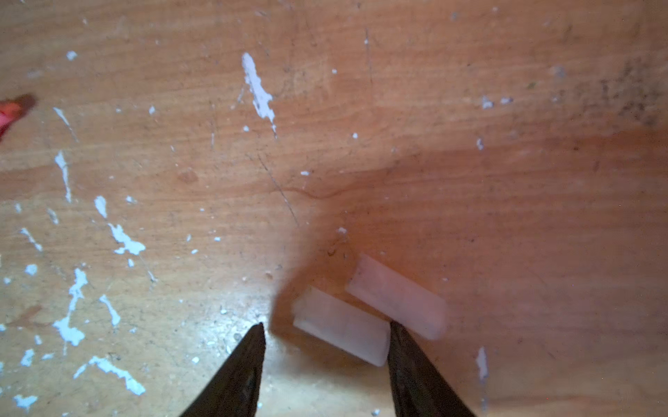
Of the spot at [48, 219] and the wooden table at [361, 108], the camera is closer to the wooden table at [361, 108].
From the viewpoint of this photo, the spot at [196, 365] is 109 millimetres away.
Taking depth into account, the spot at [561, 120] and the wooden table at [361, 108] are 73 millimetres apart.
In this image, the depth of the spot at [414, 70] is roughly 91 millimetres.
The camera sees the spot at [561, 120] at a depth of 86 millimetres.
